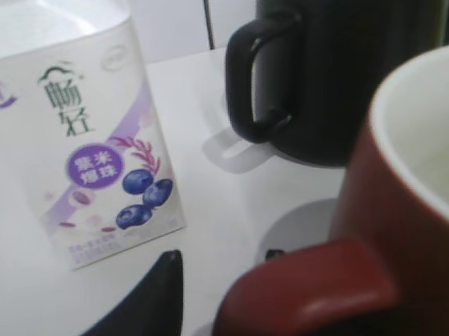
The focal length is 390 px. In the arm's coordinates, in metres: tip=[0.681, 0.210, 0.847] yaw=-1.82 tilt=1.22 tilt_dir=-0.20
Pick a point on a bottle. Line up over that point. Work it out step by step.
Bottle: at (57, 89)
Going straight down, the gripper lands at: (229, 328)
Gap right in the picture ≈ -0.044 m
Gap up in the picture ≈ 0.039 m
Picture right, in the arm's axes = (cos(yaw), sin(yaw)) = (cos(-1.82), sin(-1.82)) = (-0.247, -0.969)
Picture up, in the arm's axes = (-sin(yaw), cos(yaw)) = (0.969, -0.247)
Move = gap right * picture right + gap up * picture up = -0.044 * (-0.247, -0.969) + 0.039 * (0.969, -0.247) = (0.049, 0.033) m
New position = tip + move = (0.681, 0.210) + (0.049, 0.033) = (0.730, 0.243) m
Distance to move = sqrt(0.049^2 + 0.033^2) = 0.059 m
Lined up before the move (within 0.02 m)? 0.059 >= 0.02, so no
